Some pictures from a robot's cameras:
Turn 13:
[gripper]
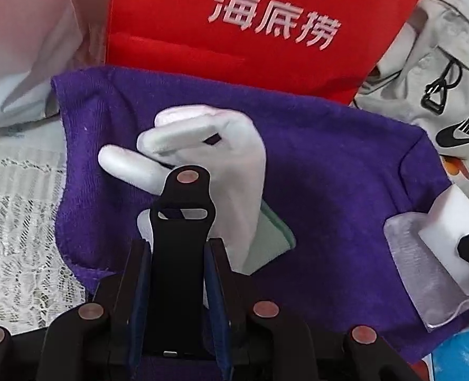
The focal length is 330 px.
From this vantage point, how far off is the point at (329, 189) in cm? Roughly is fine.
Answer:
About 26 cm
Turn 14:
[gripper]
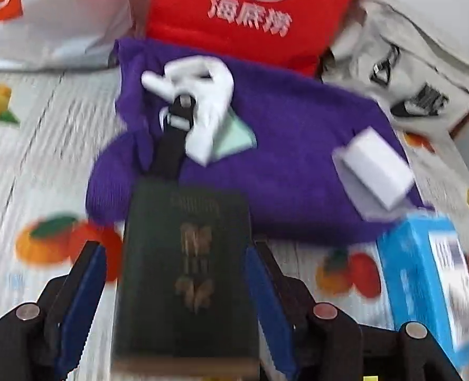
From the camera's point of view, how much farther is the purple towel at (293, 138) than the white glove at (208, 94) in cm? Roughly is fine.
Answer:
About 7 cm
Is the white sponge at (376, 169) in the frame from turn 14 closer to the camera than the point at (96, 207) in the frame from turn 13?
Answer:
No
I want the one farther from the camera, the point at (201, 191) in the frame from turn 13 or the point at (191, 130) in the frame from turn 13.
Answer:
The point at (191, 130) in the frame from turn 13
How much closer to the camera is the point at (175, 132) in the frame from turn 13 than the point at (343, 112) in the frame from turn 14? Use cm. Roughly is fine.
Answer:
26 cm
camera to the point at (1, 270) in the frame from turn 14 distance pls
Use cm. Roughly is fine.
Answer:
About 18 cm
